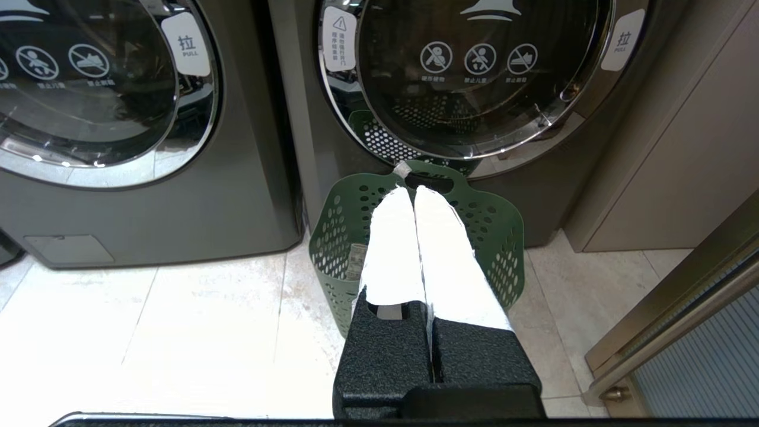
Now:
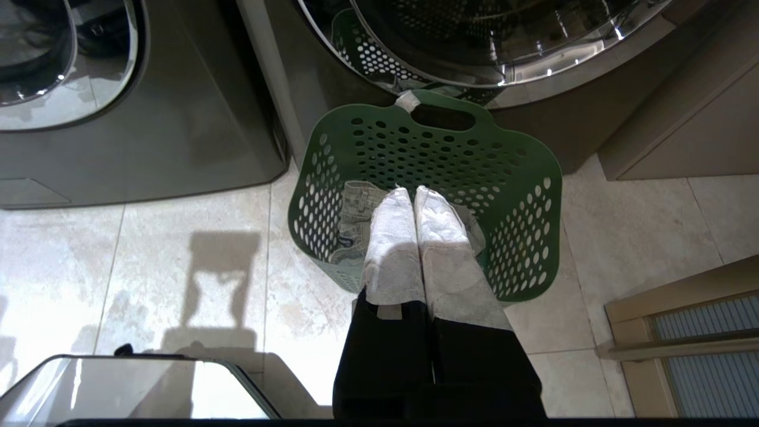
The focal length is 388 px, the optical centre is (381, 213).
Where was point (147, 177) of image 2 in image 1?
[186, 239]
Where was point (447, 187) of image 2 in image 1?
hidden
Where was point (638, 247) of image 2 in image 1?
[608, 307]
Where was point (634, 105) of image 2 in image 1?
[578, 181]
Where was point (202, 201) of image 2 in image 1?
[226, 266]
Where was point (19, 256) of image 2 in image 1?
[58, 309]
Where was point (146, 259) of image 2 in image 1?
[171, 313]
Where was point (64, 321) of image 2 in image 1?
[88, 367]
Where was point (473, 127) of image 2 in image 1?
[453, 190]
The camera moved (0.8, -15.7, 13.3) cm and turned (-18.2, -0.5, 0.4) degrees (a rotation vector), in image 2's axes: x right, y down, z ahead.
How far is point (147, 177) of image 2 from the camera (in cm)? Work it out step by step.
Same point in image 1: (186, 239)
Lens distortion: small
Without the rotation = (186, 239) rotated by (18.2, 0.5, -0.4) degrees = (184, 115)
Parallax in y = 115 - 177 = -62 px
Pixels from centre = 115 - 213 = -98 px
Depth = (focal length × move down - pixels from centre × move ahead) / parallax = (388 × (-15.7) - (-98) × 13.3) / (-62) = (-6091.6 - (-1303.4)) / (-62) = -4788.2 / (-62) = 77.2 cm
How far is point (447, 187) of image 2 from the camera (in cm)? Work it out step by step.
Same point in image 1: hidden, so can't triangulate
Depth by eye ≈ 77.1 cm
